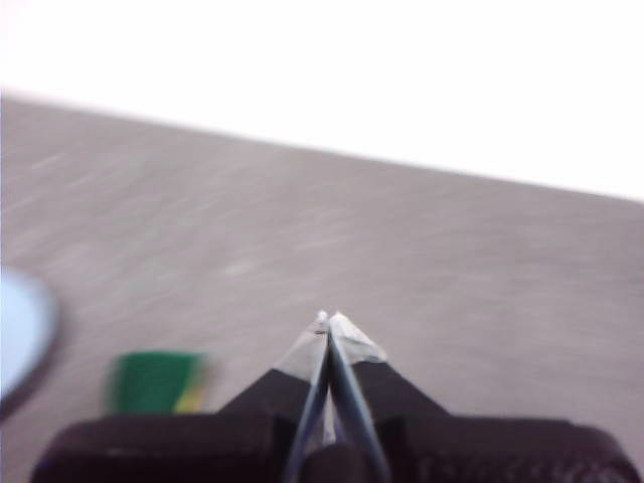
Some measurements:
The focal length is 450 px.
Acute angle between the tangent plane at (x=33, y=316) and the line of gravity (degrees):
55
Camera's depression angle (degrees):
38
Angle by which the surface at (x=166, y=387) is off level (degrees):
6
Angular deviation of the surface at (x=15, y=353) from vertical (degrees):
74
